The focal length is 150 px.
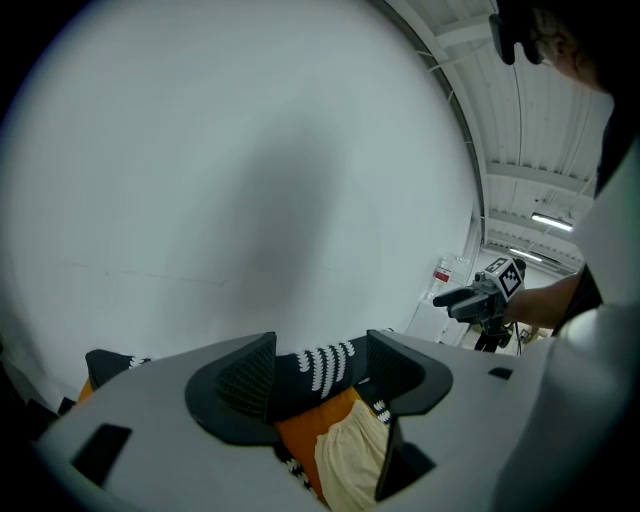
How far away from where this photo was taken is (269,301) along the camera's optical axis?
0.46m

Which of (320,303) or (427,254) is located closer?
(320,303)

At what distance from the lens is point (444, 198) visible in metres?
0.98

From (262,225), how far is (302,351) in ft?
1.77

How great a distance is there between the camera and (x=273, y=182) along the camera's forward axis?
1.227ft

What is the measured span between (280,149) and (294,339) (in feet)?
2.17

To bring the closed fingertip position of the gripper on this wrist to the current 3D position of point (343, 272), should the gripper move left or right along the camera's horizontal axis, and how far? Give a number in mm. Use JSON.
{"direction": "right", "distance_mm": 83}

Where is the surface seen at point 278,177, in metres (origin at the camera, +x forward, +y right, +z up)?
(0.376, -0.115, 0.217)

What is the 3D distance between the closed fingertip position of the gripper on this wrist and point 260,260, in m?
0.35

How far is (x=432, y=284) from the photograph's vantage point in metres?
1.19

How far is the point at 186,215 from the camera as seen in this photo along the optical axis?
28.6 cm

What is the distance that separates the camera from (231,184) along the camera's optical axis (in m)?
0.32

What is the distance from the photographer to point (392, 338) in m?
0.08

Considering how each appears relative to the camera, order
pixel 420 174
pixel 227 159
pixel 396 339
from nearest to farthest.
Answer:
1. pixel 396 339
2. pixel 227 159
3. pixel 420 174

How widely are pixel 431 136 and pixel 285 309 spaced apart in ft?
4.40

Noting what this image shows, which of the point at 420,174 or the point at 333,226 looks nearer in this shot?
the point at 333,226

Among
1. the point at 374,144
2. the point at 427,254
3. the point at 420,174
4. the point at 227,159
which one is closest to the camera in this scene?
the point at 227,159

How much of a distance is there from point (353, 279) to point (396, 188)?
0.47 meters

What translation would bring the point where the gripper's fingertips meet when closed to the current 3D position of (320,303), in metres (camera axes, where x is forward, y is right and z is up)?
(0.464, -0.008, -0.130)

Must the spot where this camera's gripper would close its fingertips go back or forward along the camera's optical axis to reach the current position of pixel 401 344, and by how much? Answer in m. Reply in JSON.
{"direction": "back", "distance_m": 0.041}

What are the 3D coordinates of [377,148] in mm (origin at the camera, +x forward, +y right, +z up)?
(519, 233, 444)

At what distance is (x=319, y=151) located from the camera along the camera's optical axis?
16.18 inches

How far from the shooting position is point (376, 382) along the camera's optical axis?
71 millimetres

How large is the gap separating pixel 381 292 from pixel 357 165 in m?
0.64

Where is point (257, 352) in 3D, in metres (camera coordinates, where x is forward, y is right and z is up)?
(0.075, -0.037, -0.056)

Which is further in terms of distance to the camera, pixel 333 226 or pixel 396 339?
pixel 333 226

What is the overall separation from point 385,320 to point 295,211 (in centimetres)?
89.2
